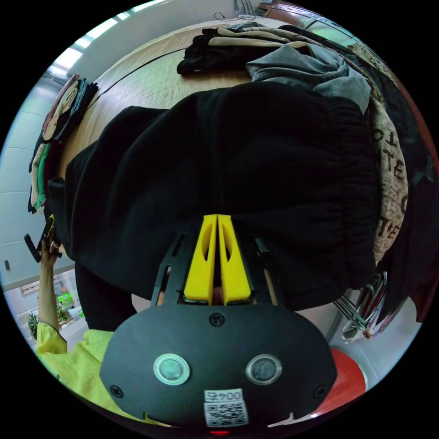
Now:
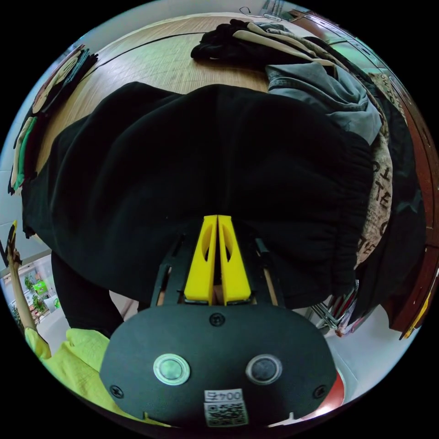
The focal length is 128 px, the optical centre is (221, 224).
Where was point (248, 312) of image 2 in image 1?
on the gripper
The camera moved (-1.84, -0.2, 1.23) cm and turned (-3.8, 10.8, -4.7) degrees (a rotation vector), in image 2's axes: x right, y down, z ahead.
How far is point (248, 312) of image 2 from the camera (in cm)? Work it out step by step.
In image 1: it moves with the camera, so can't triangulate
Depth: about 4.7 cm
